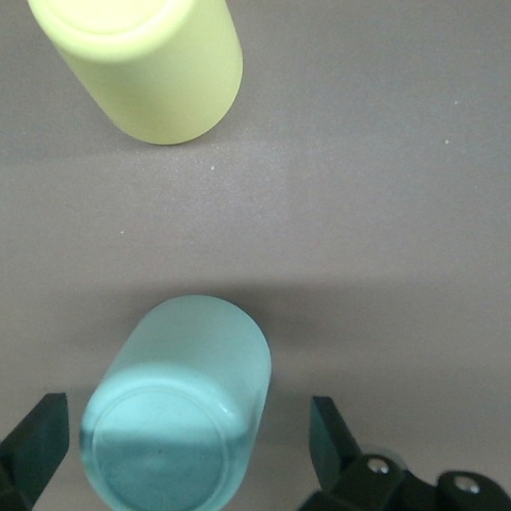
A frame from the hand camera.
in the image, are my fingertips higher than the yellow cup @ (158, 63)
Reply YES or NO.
NO
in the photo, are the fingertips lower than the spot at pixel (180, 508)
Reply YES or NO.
NO
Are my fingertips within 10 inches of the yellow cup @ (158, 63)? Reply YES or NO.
YES
